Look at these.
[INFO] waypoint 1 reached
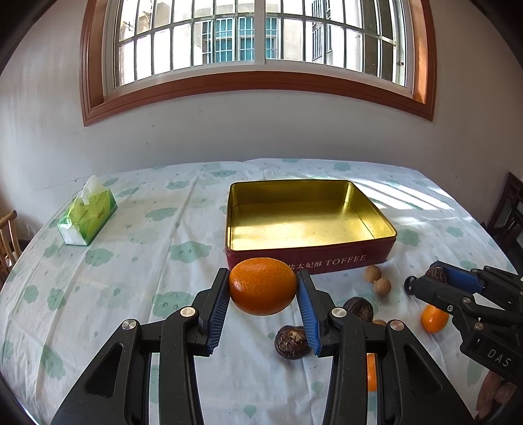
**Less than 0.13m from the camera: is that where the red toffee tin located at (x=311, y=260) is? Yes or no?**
no

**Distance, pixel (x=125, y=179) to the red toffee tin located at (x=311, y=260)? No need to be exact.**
roughly 0.59m

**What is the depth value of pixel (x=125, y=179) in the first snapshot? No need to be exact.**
roughly 0.51m

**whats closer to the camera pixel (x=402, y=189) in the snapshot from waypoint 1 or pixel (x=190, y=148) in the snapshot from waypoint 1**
pixel (x=402, y=189) in the snapshot from waypoint 1

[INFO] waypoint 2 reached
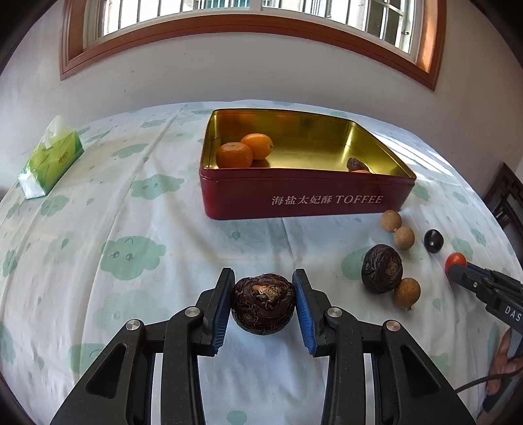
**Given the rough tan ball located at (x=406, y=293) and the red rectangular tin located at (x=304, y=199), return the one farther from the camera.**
the red rectangular tin

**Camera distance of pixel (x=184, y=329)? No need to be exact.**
roughly 0.06m

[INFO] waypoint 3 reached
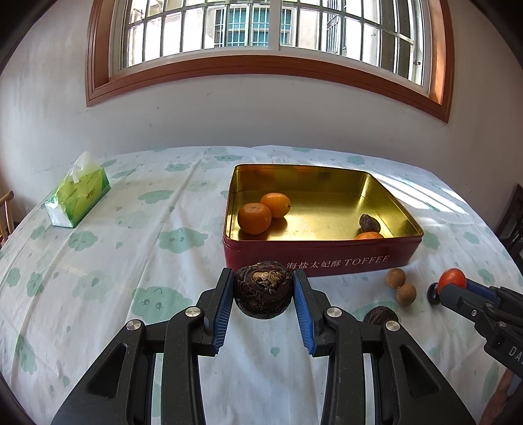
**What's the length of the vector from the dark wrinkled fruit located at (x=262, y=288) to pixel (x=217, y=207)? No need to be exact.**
roughly 0.21m

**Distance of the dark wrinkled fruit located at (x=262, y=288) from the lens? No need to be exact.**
roughly 0.11m

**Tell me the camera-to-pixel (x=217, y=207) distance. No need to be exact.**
roughly 0.30m

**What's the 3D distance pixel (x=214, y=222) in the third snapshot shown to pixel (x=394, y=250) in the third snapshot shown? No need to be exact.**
roughly 0.23m

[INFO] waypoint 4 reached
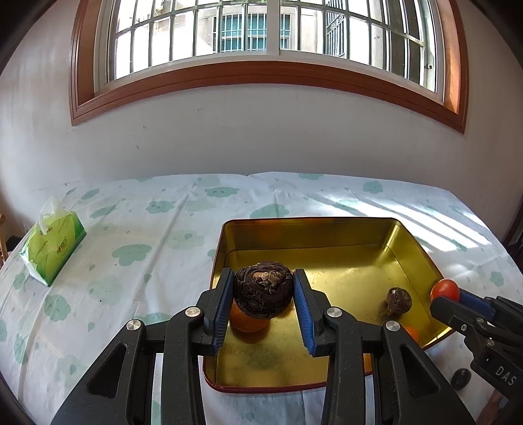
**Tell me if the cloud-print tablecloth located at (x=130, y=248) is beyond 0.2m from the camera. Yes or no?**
yes

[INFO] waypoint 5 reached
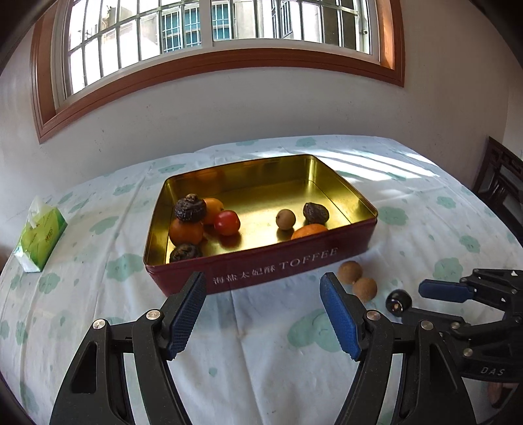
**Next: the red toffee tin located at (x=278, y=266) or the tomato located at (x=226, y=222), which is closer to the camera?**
the red toffee tin

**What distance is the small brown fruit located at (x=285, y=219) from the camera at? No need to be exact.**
roughly 0.23m

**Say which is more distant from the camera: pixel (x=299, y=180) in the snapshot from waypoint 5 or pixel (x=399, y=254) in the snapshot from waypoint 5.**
pixel (x=299, y=180) in the snapshot from waypoint 5

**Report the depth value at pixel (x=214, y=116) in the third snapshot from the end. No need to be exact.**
roughly 0.59m

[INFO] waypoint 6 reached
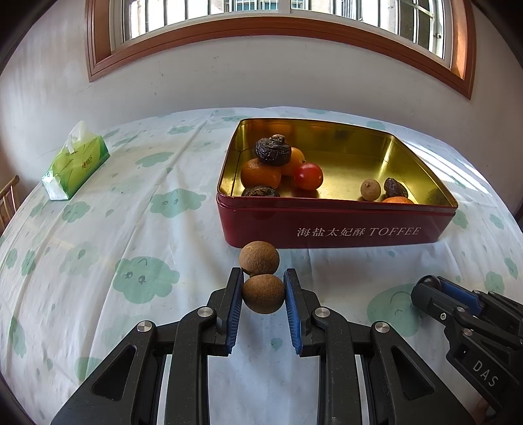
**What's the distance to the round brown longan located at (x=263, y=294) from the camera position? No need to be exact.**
roughly 0.10m

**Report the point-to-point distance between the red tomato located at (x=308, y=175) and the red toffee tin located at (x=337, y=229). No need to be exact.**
roughly 0.08m

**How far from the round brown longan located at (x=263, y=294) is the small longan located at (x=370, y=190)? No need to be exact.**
roughly 0.16m

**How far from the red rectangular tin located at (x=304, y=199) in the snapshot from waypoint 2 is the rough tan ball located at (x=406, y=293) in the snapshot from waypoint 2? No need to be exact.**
roughly 0.12m

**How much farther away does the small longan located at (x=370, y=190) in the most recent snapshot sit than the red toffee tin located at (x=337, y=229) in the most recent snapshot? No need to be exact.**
roughly 0.05m

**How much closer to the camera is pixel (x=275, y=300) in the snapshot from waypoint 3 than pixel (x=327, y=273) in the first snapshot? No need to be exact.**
0.14m

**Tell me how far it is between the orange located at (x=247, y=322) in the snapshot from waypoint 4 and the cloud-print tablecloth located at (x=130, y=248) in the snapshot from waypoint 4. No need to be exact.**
roughly 0.21m

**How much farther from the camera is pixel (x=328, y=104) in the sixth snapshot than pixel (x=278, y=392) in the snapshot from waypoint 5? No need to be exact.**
0.42m

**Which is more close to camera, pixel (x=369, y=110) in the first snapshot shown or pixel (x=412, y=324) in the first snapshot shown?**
pixel (x=412, y=324) in the first snapshot shown

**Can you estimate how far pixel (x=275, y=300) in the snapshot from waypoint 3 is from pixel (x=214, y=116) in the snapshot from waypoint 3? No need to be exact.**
roughly 0.64m

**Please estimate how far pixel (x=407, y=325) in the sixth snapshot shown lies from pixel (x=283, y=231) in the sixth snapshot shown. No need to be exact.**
roughly 0.13m

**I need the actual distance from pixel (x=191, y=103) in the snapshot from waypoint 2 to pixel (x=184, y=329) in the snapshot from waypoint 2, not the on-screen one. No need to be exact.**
roughly 0.53m

